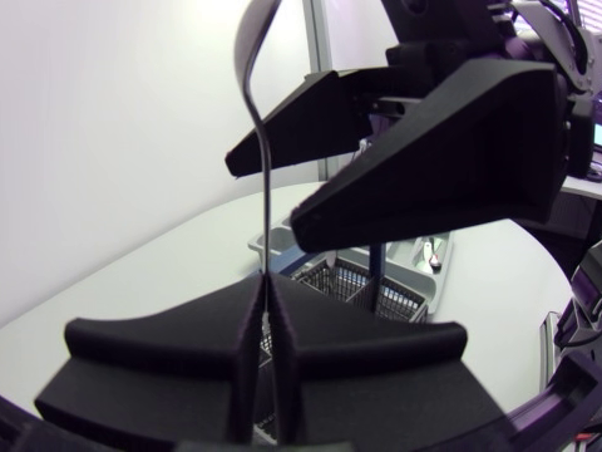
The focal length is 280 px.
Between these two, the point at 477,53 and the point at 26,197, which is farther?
the point at 26,197

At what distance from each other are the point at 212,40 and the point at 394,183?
89.0cm

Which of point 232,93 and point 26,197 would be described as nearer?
point 26,197

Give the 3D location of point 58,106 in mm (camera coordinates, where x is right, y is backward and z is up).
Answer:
(-517, -404, 253)

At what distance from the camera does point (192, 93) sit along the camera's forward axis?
70.8 cm

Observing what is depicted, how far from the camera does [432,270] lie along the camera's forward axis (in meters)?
0.494

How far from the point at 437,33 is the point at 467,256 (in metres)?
0.540

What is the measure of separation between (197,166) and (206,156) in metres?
0.044

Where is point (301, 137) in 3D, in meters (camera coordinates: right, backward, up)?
(0.001, -0.140, 0.045)

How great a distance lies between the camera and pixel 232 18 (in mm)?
742

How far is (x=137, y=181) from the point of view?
633 mm

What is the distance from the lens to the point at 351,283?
1.220ft

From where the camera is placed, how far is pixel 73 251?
0.512 meters

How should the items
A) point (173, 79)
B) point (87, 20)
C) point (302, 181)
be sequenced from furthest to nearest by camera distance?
1. point (302, 181)
2. point (173, 79)
3. point (87, 20)

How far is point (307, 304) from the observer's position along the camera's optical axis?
0.070 metres

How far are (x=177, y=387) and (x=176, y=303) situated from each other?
49.4 centimetres

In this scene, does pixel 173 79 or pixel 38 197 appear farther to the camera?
pixel 173 79

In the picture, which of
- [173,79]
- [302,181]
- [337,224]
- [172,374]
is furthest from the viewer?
[302,181]

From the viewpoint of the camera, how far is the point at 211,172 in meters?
0.843

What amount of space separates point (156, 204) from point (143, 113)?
0.248 metres

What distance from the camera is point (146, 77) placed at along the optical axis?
57.2 cm

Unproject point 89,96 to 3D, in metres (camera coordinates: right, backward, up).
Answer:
(-0.473, -0.462, 0.291)

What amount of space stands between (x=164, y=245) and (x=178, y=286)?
0.188 m
